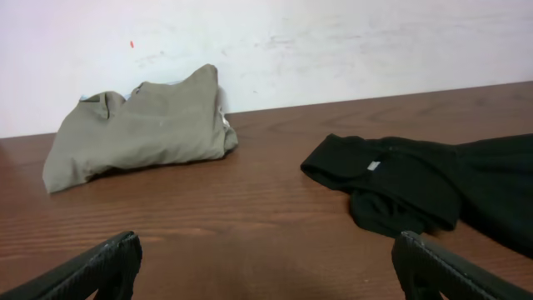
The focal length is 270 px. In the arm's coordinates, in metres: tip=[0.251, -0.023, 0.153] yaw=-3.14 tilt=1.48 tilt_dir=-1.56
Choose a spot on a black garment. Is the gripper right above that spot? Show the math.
Black garment: pixel (391, 183)
Going straight down, the gripper lands: below the picture
Offset right in the picture ~ 0.139 m
Offset up in the picture ~ 0.192 m
Picture right, in the arm's axes = (cos(yaw), sin(yaw)) = (cos(-3.14), sin(-3.14)) = (-1.000, -0.002)
Picture up, in the arm's axes = (-sin(yaw), cos(yaw)) = (0.002, -1.000)
Move = offset right * picture right + offset up * picture up = 0.139 * (-1.000, -0.002) + 0.192 * (0.002, -1.000) = (-0.139, -0.192) m
Goal = tip + move = (0.251, -0.023) + (-0.139, -0.192) = (0.112, -0.215) m
Distance to move = sqrt((-0.139)**2 + (-0.192)**2) = 0.237 m
Lined up (within 0.02 m)? 0.237 >= 0.02, so no
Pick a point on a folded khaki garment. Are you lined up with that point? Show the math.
Folded khaki garment: pixel (142, 132)
Going straight down, the gripper lands: below the picture
Offset right in the picture ~ -0.206 m
Offset up in the picture ~ 0.313 m
Picture right, in the arm's axes = (cos(yaw), sin(yaw)) = (cos(-3.14), sin(-3.14)) = (-1.000, -0.002)
Picture up, in the arm's axes = (-sin(yaw), cos(yaw)) = (0.002, -1.000)
Move = offset right * picture right + offset up * picture up = -0.206 * (-1.000, -0.002) + 0.313 * (0.002, -1.000) = (0.207, -0.313) m
Goal = tip + move = (0.251, -0.023) + (0.207, -0.313) = (0.458, -0.336) m
Distance to move = sqrt(0.207**2 + (-0.313)**2) = 0.375 m
Lined up (within 0.02 m)? 0.375 >= 0.02, so no
